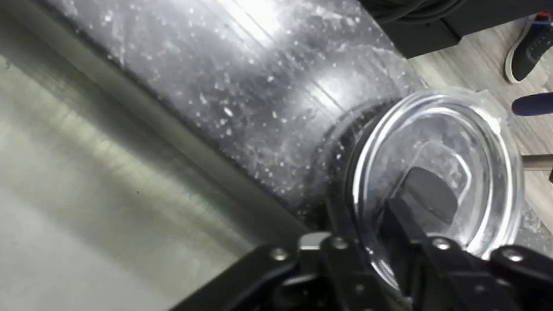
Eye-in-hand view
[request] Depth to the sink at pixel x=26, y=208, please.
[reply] 10 in
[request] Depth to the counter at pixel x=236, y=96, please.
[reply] 6 in
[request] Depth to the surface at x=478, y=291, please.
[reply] 4 in
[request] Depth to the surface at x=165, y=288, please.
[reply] 11 in
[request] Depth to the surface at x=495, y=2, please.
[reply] 16 in
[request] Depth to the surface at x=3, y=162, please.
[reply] 10 in
